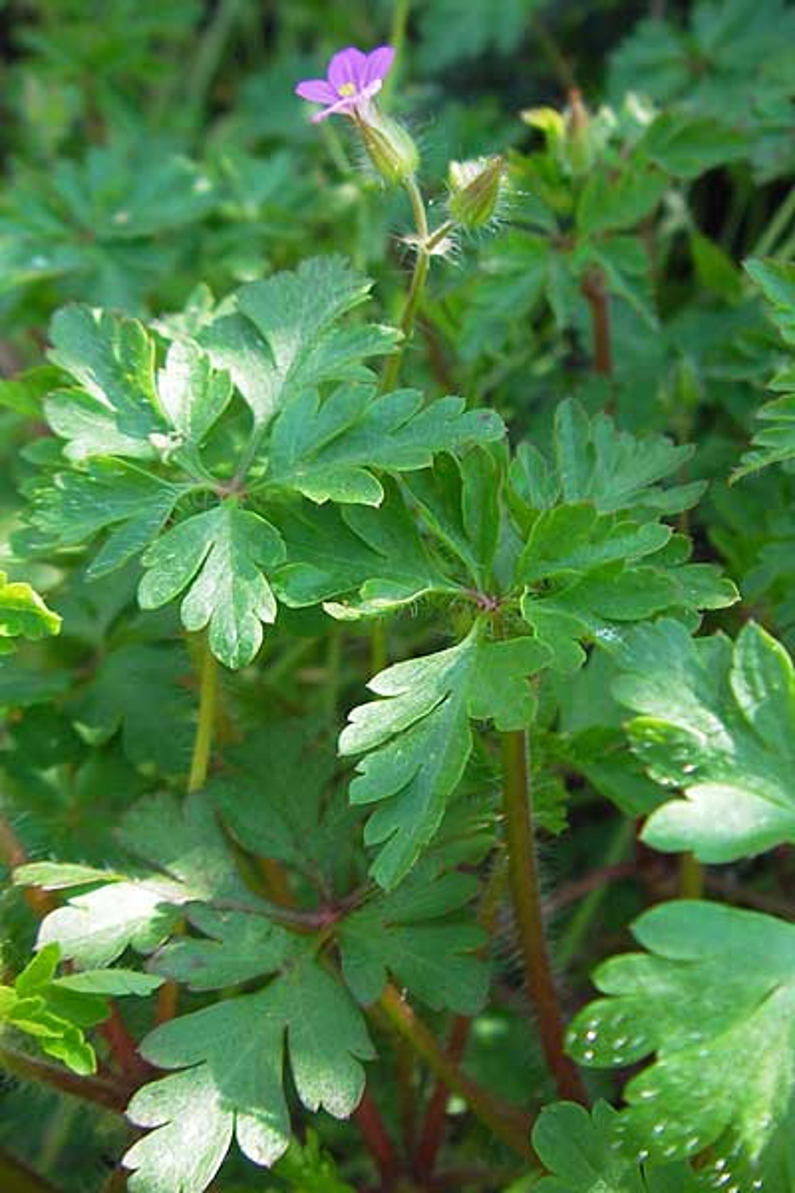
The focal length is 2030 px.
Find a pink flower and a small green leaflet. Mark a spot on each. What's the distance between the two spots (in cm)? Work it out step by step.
Pink flower: at (348, 82), depth: about 22.9 cm
Small green leaflet: at (432, 736), depth: about 20.0 cm
Offset in the image plane: about 7.2 cm
Depth offset = 22.9 - 20.0 = 2.9 cm
Distance = sqrt(offset in the image plane^2 + depth offset^2) = sqrt(7.2^2 + 2.9^2) = 7.8 cm
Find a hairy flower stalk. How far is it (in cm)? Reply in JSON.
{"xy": [533, 913], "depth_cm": 21.9}
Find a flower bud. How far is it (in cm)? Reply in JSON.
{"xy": [579, 136], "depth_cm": 26.2}
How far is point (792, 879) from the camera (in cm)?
27.1
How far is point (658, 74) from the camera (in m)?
0.329
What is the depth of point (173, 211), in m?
0.308
